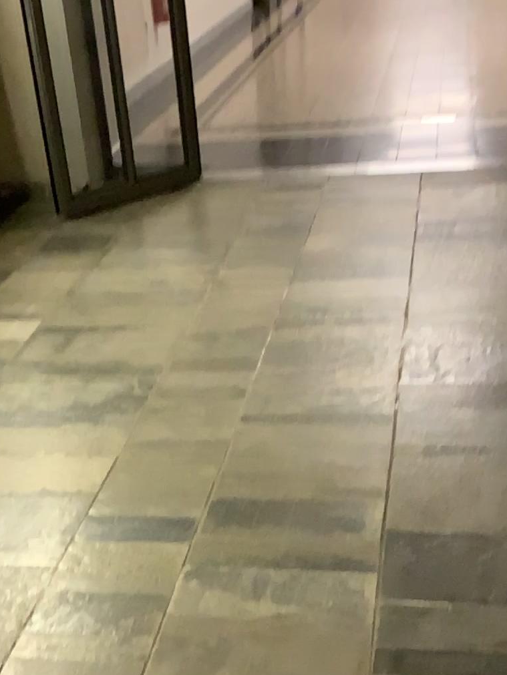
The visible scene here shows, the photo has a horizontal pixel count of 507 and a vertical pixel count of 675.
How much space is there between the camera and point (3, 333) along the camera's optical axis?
12.8 feet

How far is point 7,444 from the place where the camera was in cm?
309

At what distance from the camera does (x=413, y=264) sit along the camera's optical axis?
420 centimetres

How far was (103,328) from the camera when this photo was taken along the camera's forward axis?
3856 mm

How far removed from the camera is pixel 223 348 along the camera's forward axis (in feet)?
11.8

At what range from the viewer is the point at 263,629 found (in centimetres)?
220

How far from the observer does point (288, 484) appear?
2.74 meters

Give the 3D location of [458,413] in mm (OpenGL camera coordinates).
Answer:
(580, -218, -3026)

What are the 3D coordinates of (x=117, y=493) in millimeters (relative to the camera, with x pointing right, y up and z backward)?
(-356, -411, -2767)

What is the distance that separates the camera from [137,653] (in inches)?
84.6

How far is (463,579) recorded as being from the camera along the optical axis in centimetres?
230

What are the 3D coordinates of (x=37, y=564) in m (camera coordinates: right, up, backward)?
(-0.51, -0.54, -2.49)
